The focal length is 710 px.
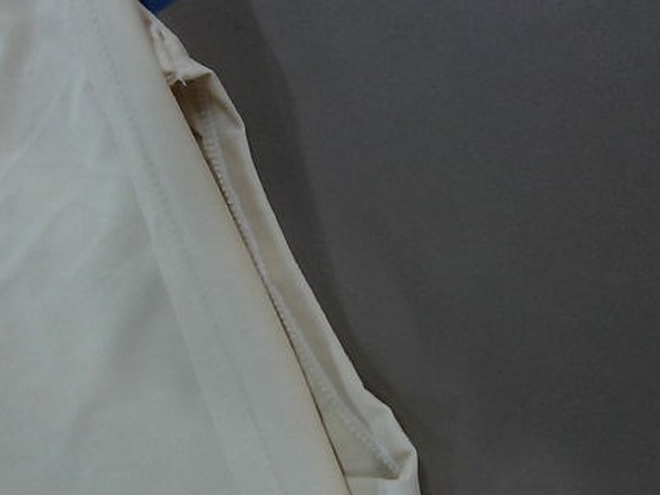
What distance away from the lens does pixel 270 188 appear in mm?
255

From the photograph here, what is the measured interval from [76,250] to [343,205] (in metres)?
0.114

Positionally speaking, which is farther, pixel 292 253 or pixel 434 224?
pixel 292 253

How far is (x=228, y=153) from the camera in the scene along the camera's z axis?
25.9cm

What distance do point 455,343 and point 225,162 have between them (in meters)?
0.104

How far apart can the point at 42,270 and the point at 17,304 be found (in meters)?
0.020

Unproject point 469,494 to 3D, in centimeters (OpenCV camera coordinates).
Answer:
(4.5, 8.0, 23.4)

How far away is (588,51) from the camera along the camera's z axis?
0.213 metres

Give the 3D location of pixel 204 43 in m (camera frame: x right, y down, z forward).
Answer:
(-0.047, -0.075, 0.263)

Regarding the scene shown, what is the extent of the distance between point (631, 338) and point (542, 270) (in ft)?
0.104

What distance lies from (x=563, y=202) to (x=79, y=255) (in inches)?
7.24

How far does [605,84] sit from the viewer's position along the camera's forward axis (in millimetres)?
211

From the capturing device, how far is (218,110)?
26.0 centimetres

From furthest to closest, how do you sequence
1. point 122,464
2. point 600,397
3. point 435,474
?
point 122,464 → point 435,474 → point 600,397

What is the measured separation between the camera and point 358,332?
24.5 cm

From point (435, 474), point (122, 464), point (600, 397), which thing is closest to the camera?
point (600, 397)

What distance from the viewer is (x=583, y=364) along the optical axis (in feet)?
0.714

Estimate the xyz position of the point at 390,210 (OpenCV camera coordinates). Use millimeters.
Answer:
(20, -12, 238)

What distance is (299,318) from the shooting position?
253 millimetres

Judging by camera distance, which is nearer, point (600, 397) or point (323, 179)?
point (600, 397)

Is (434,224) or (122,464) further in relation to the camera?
(122,464)

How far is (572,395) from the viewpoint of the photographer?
0.219 meters
